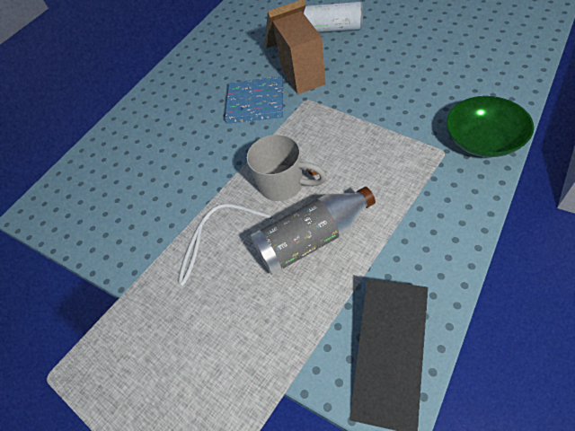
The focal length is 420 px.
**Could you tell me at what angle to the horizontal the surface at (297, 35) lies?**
About 0 degrees

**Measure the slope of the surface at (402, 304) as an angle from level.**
About 12 degrees

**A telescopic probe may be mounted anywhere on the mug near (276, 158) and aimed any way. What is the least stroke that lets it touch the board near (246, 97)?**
About 119 mm

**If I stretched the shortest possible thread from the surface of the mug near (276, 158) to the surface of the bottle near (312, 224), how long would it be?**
About 30 mm

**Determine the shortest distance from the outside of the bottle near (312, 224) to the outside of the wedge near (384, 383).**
About 78 mm

